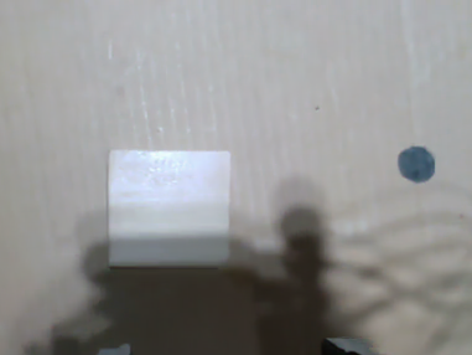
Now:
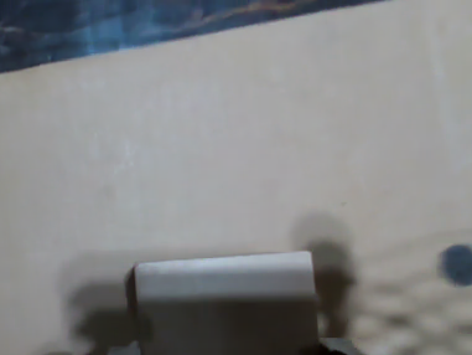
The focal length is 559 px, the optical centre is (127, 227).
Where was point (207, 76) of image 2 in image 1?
out of view
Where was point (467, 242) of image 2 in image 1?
[422, 144]
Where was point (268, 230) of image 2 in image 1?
[254, 127]
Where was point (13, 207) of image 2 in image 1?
[41, 101]
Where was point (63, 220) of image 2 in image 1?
[83, 113]
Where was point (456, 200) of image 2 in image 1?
[415, 107]
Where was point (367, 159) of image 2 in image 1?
[342, 69]
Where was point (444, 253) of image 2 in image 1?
[403, 154]
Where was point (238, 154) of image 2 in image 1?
[232, 61]
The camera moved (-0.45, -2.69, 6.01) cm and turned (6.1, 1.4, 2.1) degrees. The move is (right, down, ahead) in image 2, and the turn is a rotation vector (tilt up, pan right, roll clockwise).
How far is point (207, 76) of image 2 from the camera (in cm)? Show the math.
Match in image 1: out of view, so can't triangulate
Depth ~ 27.5 cm
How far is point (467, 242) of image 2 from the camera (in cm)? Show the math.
Match in image 1: (422, 144)
Lens distortion: small
Without the rotation = (422, 144) rotated by (-6.1, -1.4, -2.1) degrees = (400, 195)
Disparity in x = 400 - 467 = -67 px
Pixels from centre = 400 - 127 = 273 px
Depth = (focal length * move right - pixels from centre * move ahead) / disparity = (559 * (-0.45) - 273 * 6.01) / (-67) = (-251.55 - 1640.73) / (-67) = -1892.28 / (-67) = 28.2 cm
